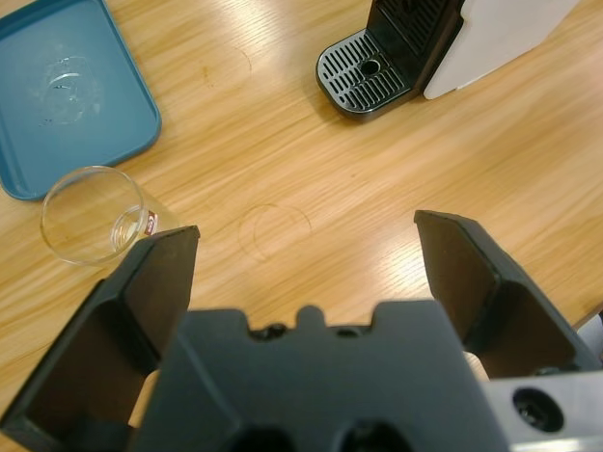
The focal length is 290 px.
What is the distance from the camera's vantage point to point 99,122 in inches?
12.36

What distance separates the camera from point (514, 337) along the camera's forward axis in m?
0.072

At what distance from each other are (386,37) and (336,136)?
0.336ft

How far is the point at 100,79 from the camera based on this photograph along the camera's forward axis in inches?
12.86

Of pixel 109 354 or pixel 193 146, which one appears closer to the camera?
pixel 109 354

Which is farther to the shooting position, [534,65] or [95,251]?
[534,65]

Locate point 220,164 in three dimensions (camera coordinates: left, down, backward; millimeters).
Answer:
(85, -64, -307)

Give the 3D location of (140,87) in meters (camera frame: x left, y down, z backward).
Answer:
(0.175, -0.150, -0.324)

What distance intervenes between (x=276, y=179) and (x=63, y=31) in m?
0.311

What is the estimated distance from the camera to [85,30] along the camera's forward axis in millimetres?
342

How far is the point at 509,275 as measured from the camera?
0.236 ft

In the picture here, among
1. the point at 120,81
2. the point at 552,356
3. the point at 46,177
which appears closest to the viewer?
the point at 552,356

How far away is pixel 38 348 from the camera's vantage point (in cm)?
26.0

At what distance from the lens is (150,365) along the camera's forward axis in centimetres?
8.2

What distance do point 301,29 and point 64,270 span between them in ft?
1.189

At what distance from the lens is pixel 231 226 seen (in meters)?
0.291

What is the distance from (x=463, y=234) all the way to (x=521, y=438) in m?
0.058
